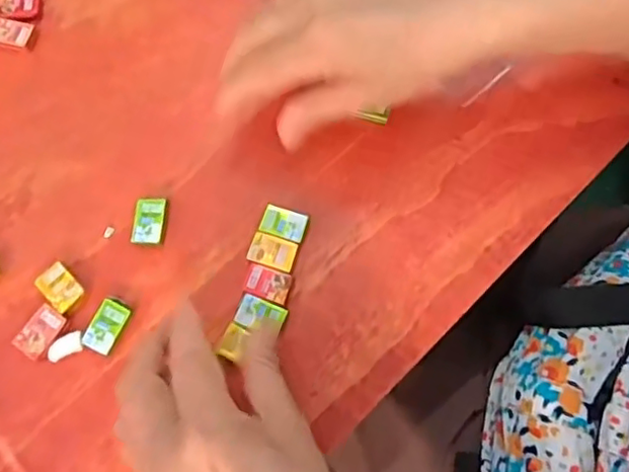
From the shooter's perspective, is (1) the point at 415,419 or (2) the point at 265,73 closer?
(2) the point at 265,73

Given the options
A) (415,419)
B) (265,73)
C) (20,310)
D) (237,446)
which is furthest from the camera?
(415,419)

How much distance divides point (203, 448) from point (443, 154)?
0.211m

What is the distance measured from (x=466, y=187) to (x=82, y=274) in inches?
8.82

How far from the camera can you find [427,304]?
33.4 cm

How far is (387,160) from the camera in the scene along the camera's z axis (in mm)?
354

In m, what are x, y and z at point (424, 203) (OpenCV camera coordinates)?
(0.065, -0.020, 0.345)

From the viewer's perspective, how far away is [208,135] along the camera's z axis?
13.96 inches

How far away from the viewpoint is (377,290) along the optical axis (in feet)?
1.102

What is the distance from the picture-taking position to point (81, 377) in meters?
0.329

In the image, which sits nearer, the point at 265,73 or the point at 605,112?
the point at 265,73

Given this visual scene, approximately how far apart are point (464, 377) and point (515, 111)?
6.95 inches

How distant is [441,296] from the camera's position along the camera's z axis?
33.5cm

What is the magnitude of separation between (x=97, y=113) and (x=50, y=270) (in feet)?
0.322

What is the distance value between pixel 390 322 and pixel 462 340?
10.8 centimetres

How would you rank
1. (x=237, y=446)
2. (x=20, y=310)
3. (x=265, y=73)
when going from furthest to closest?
(x=20, y=310)
(x=265, y=73)
(x=237, y=446)

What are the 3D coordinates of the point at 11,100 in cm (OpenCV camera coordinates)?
(-18.6, -8.4, 36.3)

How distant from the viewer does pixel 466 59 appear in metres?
0.276

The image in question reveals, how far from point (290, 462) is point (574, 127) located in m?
0.252

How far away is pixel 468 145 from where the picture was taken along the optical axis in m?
0.355

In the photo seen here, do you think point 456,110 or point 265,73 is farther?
point 456,110

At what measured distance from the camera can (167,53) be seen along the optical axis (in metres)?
0.375

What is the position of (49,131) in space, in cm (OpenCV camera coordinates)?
(-16.0, -6.5, 36.0)
